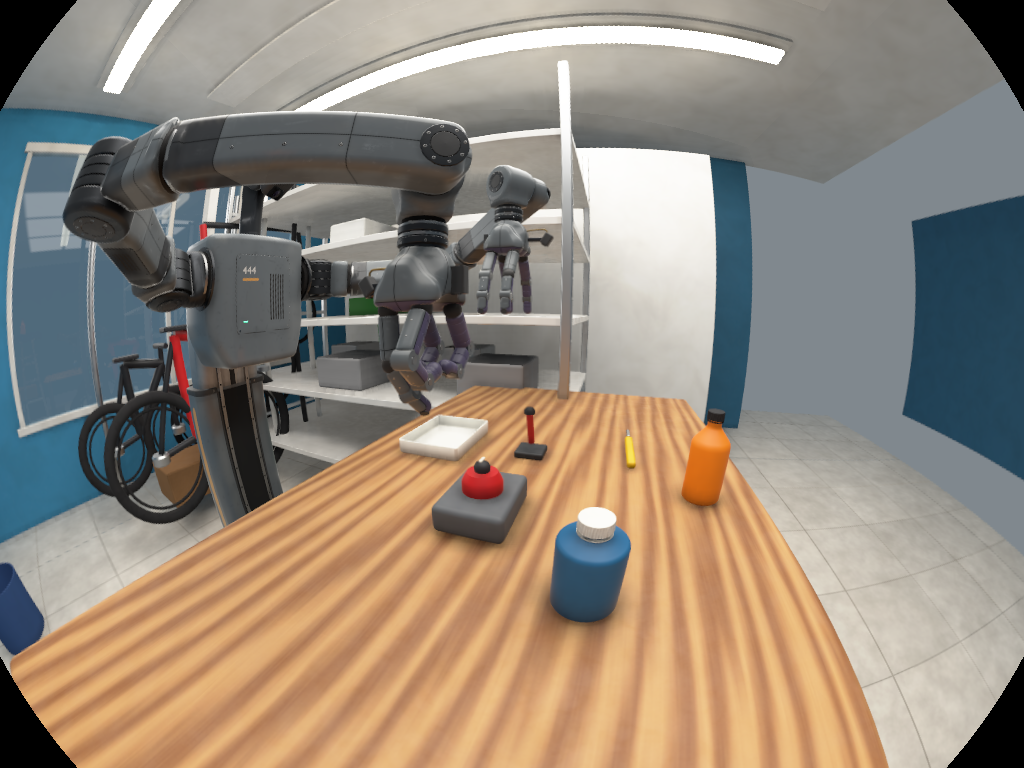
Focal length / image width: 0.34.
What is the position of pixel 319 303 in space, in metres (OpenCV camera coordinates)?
(-2.452, -1.026, 3.912)

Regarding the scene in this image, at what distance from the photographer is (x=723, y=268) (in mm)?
3158

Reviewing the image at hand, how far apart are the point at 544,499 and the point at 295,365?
241.6 cm

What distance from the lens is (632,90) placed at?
2.00m

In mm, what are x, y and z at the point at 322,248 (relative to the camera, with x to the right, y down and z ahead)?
(-995, -711, 1555)

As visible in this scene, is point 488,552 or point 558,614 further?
point 488,552

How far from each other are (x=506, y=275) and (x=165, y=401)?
1950mm

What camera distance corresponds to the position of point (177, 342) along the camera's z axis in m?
1.26

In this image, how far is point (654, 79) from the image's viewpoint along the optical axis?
70.43 inches

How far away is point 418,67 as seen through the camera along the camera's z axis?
169.5 centimetres

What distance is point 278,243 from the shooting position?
0.66 meters

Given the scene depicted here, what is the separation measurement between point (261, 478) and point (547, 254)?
6.002 feet

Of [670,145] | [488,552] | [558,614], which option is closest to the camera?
[558,614]

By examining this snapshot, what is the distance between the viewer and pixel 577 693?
24.0 centimetres

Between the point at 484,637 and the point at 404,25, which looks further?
the point at 404,25

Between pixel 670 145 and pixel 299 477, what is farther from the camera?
pixel 670 145

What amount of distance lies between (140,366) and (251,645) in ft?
7.97

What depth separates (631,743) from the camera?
0.17 m

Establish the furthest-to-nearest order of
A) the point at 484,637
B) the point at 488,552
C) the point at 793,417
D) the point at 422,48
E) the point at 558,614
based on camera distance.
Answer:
the point at 793,417
the point at 422,48
the point at 488,552
the point at 558,614
the point at 484,637

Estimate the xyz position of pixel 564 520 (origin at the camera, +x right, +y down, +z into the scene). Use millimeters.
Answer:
(89, 231, 558)

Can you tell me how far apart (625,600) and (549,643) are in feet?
0.39

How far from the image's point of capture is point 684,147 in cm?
282.9

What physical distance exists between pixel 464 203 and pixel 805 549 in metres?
3.07
